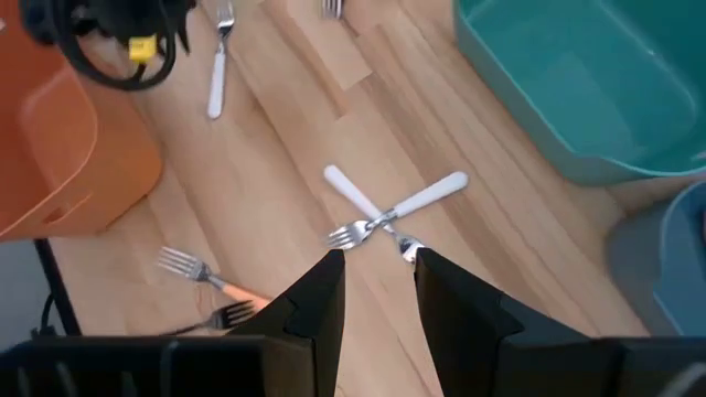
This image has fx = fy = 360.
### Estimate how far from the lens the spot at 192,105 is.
46.2 centimeters

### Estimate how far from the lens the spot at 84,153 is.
47.5 centimeters

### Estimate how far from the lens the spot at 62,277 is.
45.3 centimeters

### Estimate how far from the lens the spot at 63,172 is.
47.5 centimeters

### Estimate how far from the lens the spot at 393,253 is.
38.1 centimeters

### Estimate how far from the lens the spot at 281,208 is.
41.4 centimeters

